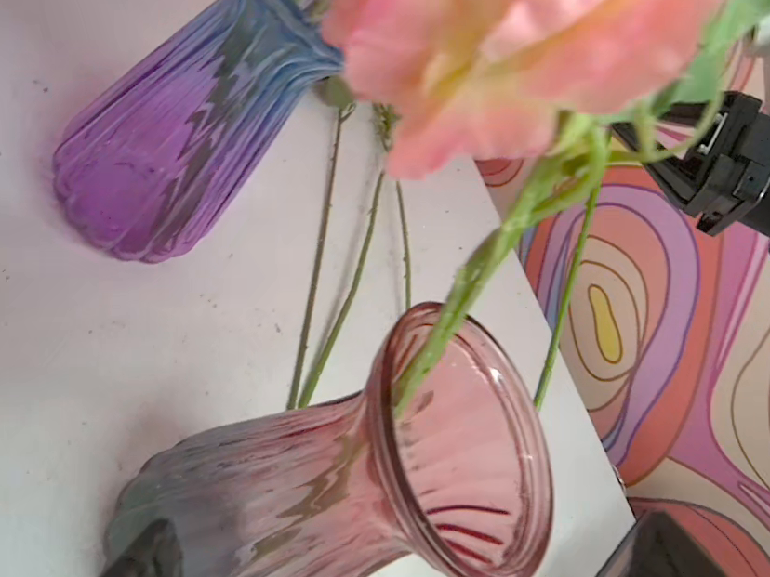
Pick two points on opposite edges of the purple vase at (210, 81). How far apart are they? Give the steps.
Physical size ≈ 7.6 cm
Opposite edges: (162, 44), (277, 132)
Size in pixels = sqrt((277 - 162)^2 + (132 - 44)^2) = 145 px
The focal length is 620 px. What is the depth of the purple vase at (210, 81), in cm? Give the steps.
Distance = focal length * physical size / size in pixels = 620 * 7.6 / 145 = 32.5 cm
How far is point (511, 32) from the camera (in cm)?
9.5
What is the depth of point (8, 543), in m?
0.296
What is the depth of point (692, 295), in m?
0.743
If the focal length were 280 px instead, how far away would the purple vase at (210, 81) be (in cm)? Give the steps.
Distance = focal length * physical size / size in pixels = 280 * 7.6 / 145 = 14.7 cm
